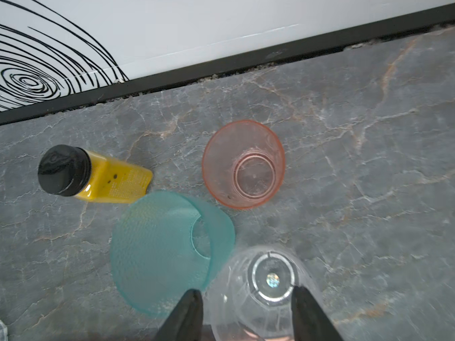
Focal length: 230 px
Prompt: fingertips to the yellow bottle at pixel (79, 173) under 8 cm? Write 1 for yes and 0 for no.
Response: 0

